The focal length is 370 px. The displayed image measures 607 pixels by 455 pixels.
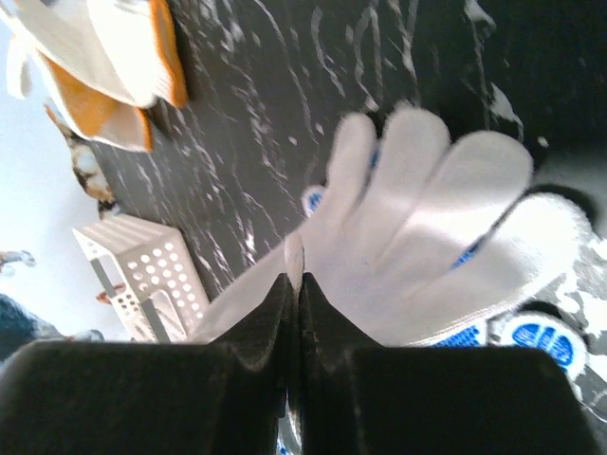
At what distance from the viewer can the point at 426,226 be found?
0.545 ft

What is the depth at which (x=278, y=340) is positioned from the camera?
8.0 centimetres

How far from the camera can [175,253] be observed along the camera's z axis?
1.515 feet

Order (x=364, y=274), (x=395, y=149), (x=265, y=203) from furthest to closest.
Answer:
(x=265, y=203)
(x=364, y=274)
(x=395, y=149)

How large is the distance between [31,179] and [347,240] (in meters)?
0.680

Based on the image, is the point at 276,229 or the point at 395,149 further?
the point at 276,229

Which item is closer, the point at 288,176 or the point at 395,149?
the point at 395,149

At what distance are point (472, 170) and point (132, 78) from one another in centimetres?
30.7

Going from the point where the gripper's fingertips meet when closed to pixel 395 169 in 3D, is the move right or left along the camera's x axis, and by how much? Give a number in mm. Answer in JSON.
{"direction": "right", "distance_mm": 45}

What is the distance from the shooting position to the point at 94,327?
2.352ft

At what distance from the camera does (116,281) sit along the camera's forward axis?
67.9 centimetres

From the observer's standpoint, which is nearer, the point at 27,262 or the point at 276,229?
the point at 276,229

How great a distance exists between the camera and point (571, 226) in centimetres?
12.9

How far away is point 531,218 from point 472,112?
1.80 inches

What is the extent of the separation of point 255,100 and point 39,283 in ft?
2.092

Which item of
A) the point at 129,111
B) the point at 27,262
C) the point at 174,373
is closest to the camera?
the point at 174,373

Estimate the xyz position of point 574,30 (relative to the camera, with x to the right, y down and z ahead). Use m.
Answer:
(0.080, -0.060, 0.109)

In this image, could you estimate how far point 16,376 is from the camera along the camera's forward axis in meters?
0.031

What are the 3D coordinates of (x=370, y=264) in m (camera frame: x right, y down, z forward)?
(0.034, 0.017, 0.190)

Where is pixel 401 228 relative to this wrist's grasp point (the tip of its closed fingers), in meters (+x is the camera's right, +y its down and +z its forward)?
(0.049, -0.021, 0.028)

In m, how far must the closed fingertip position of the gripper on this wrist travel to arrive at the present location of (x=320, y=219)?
0.070

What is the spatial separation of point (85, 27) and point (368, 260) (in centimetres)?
34.1

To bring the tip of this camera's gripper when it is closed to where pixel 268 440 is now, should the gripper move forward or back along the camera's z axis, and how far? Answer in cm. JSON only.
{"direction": "back", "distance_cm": 8.6}

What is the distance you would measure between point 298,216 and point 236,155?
7.3 centimetres

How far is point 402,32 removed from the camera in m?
0.148

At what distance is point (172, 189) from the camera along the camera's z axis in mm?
427

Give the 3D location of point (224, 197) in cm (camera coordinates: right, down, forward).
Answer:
(-7.2, -3.1, 33.4)
